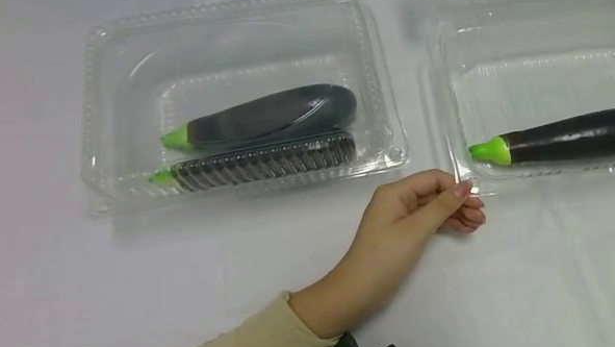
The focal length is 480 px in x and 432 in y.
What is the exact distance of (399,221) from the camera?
1.044 feet

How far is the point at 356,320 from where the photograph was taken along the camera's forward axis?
324mm

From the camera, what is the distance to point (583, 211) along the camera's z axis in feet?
1.220

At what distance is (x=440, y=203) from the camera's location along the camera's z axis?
0.319 metres

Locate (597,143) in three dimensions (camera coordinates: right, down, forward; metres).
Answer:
(0.237, -0.025, 0.361)

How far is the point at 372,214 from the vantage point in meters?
0.331

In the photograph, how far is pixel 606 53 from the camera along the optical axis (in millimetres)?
405

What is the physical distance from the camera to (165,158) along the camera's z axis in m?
0.432

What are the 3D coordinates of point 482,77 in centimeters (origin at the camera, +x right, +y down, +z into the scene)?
(16.0, -9.8, 42.0)

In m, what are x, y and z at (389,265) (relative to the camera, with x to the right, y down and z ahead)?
(0.052, 0.064, 0.311)

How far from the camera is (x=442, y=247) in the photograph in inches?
14.92

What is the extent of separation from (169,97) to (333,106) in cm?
15.7

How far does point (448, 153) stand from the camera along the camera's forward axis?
1.325ft
